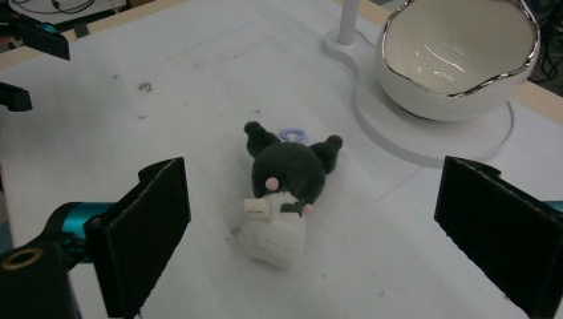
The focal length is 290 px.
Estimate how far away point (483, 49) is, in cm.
29.3
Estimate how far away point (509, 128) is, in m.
0.294
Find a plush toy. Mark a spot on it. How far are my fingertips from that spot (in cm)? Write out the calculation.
Where the fingertips would meet: at (303, 181), depth ≈ 11.2 cm
Plush toy: at (292, 166), depth ≈ 22.4 cm
Forward = object depth - fingertip depth = 22.4 - 11.2 = 11.2 cm
Right of the fingertips ≈ 0.0 cm
Down from the fingertips ≈ -0.3 cm
Total distance = √(forward² + right² + down²) = √(11.2² + 0.0² + (-0.3)²) = 11.2 cm
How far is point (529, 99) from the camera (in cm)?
34.8
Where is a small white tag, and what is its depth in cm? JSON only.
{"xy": [256, 206], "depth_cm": 19.5}
